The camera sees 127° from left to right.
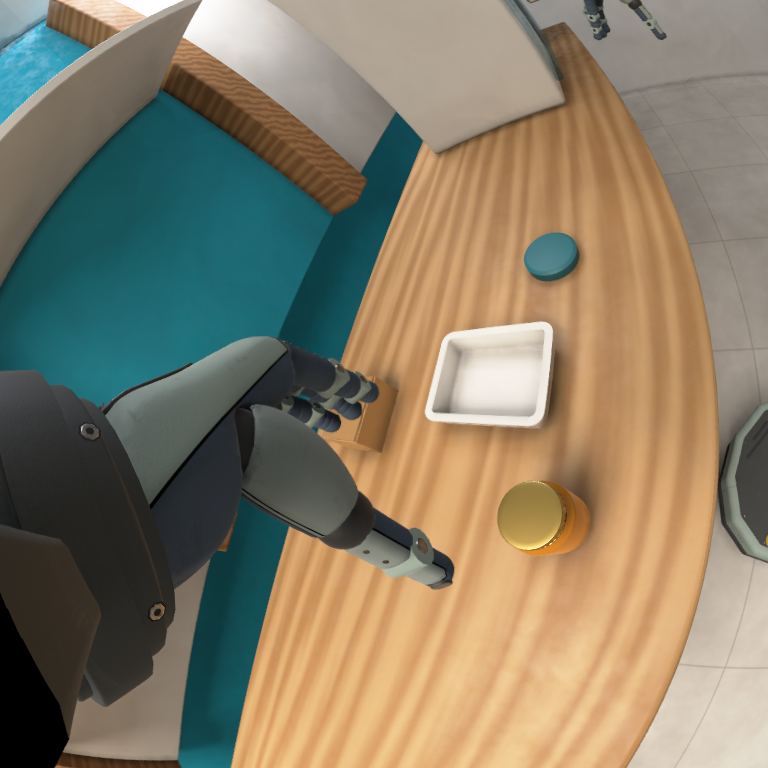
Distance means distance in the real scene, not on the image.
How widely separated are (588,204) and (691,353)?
373 millimetres

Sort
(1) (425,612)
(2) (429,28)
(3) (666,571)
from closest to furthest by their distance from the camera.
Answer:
1. (3) (666,571)
2. (1) (425,612)
3. (2) (429,28)

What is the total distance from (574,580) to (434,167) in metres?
1.19

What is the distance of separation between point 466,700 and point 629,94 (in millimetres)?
3690

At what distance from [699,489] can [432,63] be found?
116.7 centimetres

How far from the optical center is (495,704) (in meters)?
0.31

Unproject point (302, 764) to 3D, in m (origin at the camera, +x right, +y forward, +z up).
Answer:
(-0.175, 0.401, -0.817)

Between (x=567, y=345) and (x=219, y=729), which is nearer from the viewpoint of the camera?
(x=567, y=345)

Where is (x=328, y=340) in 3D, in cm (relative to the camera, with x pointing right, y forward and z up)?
(-27.4, 168.4, 21.4)

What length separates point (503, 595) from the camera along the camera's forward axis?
0.39 metres

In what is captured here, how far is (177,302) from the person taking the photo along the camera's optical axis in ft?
3.27

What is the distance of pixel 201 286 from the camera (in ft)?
3.47

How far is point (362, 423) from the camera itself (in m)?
0.62

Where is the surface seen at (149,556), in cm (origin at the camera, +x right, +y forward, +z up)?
(-3.6, 4.0, -2.6)

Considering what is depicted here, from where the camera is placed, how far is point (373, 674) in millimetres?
442

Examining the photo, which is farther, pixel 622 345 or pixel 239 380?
pixel 622 345

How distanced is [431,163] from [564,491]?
1.15 m

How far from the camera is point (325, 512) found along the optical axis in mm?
82

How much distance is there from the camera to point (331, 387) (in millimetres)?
151

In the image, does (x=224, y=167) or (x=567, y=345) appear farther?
(x=224, y=167)

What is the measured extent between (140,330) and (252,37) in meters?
1.59

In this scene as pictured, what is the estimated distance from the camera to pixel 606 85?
603 mm

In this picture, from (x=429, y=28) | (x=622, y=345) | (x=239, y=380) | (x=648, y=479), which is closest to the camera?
(x=239, y=380)
